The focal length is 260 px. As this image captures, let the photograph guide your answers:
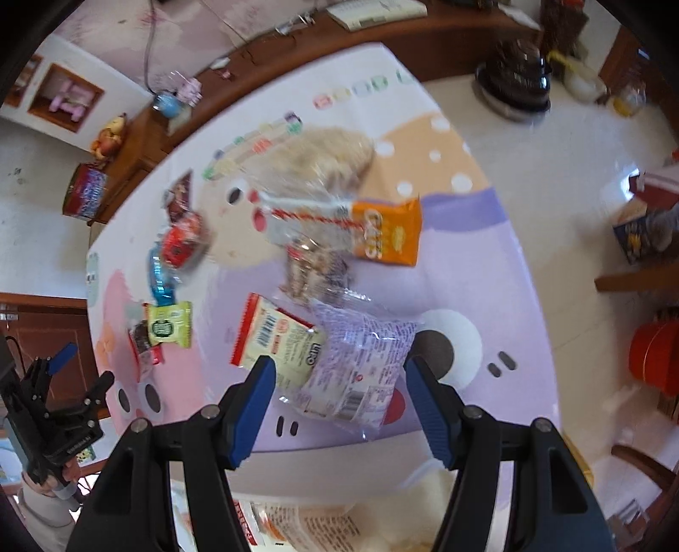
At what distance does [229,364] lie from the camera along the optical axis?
0.225 m

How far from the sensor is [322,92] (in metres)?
0.218

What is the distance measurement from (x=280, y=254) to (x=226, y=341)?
0.098 meters

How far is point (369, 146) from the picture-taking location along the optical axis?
173 mm

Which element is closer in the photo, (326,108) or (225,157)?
(326,108)

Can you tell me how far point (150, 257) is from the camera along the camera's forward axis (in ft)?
0.776

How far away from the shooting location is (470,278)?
0.174 meters

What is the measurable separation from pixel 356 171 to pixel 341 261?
6.6 centimetres

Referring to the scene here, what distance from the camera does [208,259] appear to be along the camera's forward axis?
0.783 ft

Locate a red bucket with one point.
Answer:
(656, 357)

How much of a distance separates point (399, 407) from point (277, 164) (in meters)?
0.200

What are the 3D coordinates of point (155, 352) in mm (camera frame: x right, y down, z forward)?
(-222, 72, 248)

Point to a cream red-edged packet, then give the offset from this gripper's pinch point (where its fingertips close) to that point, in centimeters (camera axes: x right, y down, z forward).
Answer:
(276, 340), offset (-5.1, 0.1, 6.8)

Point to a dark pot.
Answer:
(514, 81)

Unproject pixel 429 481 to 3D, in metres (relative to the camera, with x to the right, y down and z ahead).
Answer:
(0.076, 0.160, 0.168)

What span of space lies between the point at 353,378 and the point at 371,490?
0.069 meters

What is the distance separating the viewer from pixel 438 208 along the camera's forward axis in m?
0.183

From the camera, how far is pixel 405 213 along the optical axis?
148mm

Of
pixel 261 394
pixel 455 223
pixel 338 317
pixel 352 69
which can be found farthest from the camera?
pixel 352 69

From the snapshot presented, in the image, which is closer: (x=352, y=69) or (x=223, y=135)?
(x=352, y=69)

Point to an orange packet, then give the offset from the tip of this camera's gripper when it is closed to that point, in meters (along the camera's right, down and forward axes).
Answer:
(388,234), offset (0.030, -0.074, 0.032)
